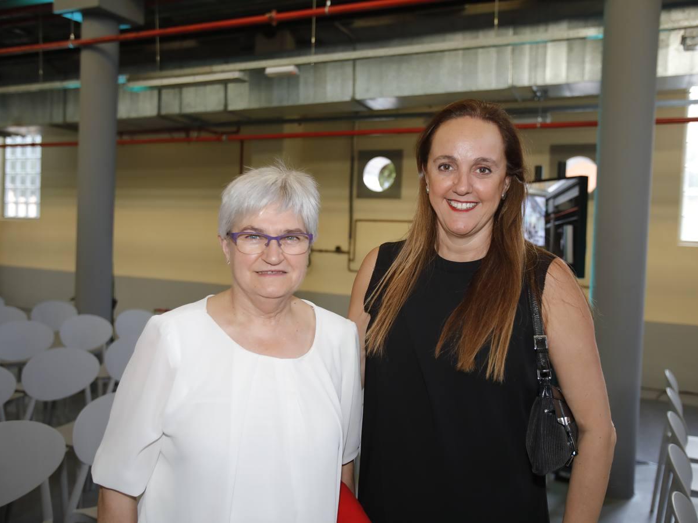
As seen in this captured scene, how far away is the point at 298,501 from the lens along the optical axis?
51.0 inches

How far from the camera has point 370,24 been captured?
23.0ft

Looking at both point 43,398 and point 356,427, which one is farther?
point 43,398

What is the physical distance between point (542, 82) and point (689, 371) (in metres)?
3.96

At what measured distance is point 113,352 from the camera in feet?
13.3

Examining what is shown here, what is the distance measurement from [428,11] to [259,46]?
2.41 meters

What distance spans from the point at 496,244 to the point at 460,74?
14.7ft

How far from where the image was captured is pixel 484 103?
4.76ft

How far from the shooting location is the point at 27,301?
1137 cm

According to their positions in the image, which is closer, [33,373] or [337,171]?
[33,373]

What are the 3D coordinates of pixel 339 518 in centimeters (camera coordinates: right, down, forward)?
(-2, 67, 141)

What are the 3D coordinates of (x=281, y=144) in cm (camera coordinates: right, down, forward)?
(-98, -171, 794)

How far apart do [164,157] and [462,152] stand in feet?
30.6

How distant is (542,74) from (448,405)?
4.65 metres

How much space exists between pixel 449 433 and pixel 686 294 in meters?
6.31

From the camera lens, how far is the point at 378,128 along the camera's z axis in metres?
8.23

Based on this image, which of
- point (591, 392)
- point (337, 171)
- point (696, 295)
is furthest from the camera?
point (337, 171)

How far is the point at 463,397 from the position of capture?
54.4 inches

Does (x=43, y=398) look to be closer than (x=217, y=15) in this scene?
Yes

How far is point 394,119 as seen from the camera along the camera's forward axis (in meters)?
7.73

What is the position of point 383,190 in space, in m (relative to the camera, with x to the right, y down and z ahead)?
(0.52, -1.07, 8.11)

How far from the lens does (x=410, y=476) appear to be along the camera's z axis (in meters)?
1.43

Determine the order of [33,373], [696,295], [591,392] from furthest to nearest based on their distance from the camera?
[696,295]
[33,373]
[591,392]
